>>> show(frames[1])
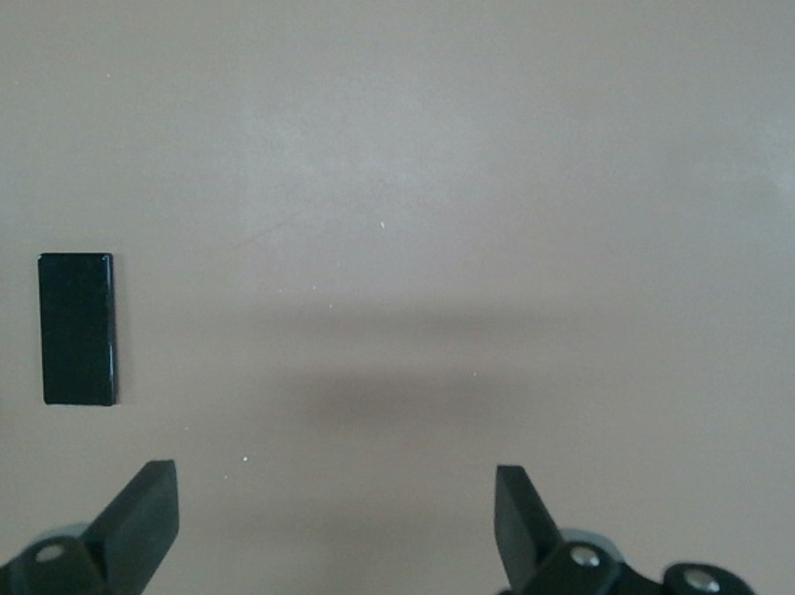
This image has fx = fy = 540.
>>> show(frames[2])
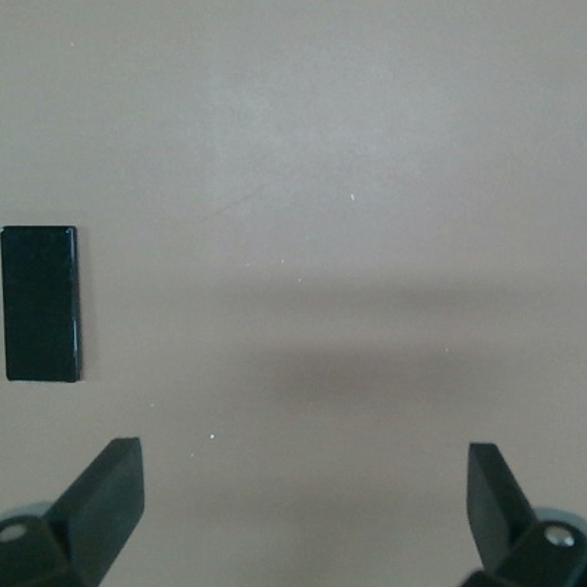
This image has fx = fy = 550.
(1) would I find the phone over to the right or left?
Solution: left
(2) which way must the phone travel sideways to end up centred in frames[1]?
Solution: right
